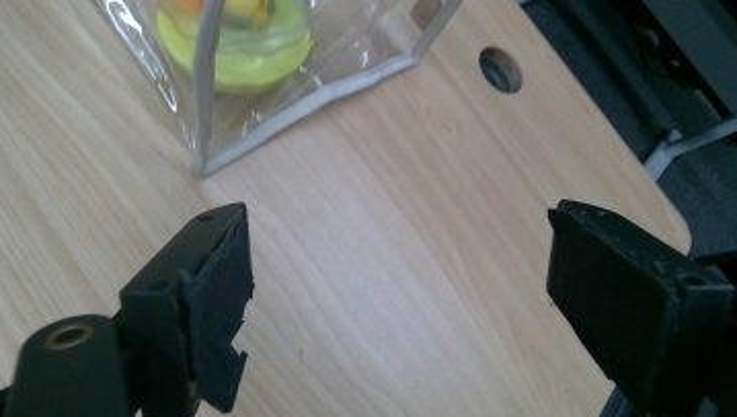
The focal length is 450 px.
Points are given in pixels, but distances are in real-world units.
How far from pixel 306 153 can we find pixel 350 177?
3.3 centimetres

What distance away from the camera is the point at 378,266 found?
0.958 ft

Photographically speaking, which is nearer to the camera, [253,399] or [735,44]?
[253,399]

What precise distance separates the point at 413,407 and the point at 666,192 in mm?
1657

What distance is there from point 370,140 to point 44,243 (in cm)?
20.1

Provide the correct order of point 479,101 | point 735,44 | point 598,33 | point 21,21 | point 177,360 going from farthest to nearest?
point 598,33 > point 735,44 > point 479,101 > point 21,21 > point 177,360

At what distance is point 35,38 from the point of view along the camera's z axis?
243mm

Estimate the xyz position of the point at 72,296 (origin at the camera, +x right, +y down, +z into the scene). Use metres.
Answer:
(-0.145, 0.043, 0.218)

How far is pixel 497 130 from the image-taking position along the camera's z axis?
1.236 ft

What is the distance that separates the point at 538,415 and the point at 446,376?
7.8 cm

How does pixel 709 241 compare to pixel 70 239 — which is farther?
pixel 709 241

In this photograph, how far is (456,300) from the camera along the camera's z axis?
0.31 meters

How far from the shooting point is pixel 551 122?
40.9 centimetres

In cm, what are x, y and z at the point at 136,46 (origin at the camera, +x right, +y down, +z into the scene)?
(-14.1, -9.9, 26.6)

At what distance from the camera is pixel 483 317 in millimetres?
315

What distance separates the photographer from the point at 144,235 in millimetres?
239

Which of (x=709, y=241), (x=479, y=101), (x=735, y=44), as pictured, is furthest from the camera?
(x=709, y=241)

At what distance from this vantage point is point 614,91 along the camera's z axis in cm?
162.2

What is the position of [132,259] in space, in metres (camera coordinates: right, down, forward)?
(-0.124, 0.027, 0.233)

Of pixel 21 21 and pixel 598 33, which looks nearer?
pixel 21 21

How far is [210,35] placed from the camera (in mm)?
184

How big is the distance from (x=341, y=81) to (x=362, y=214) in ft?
0.32
